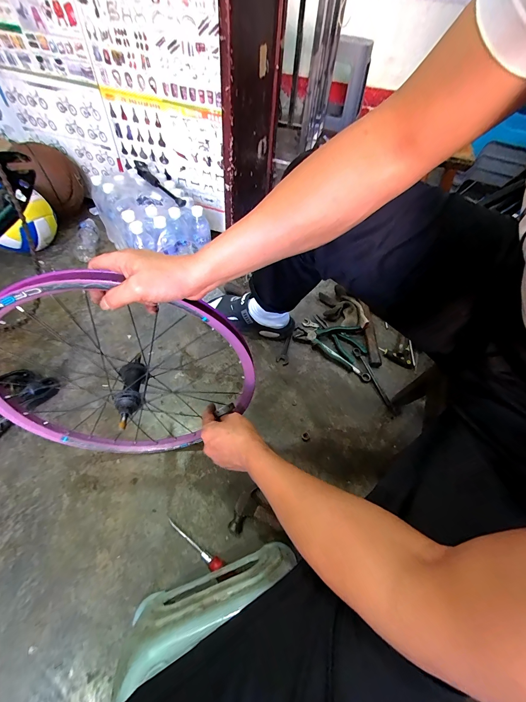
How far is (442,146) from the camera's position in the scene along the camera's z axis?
24.6 centimetres

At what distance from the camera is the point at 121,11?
2.213ft

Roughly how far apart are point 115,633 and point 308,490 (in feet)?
1.452

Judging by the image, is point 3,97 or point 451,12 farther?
point 451,12

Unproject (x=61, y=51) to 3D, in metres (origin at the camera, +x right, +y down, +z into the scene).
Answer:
(-0.550, -0.820, 0.765)

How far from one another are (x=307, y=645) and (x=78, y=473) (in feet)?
1.781

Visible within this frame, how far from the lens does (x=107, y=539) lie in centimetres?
51.8

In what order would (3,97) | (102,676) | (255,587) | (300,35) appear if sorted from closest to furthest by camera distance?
(255,587) < (102,676) < (3,97) < (300,35)

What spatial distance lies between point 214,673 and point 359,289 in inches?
17.99

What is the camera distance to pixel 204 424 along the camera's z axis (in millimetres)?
448

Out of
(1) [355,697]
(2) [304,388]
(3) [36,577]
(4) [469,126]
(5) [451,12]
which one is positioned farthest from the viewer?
(5) [451,12]

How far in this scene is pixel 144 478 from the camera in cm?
58.0

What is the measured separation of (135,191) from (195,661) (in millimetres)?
1009

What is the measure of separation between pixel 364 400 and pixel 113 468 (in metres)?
0.612

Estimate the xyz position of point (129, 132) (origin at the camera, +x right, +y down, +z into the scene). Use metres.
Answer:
(-0.424, -0.694, 0.890)

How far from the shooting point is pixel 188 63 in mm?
725

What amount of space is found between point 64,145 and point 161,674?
4.688 feet

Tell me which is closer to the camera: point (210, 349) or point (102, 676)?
point (102, 676)

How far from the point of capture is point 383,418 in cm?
69.7

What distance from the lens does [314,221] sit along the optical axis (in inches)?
12.02

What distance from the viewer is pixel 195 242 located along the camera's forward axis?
0.860 meters

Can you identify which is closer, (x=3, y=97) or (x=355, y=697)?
(x=355, y=697)

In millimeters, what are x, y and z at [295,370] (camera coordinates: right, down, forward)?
(90, 53, 765)
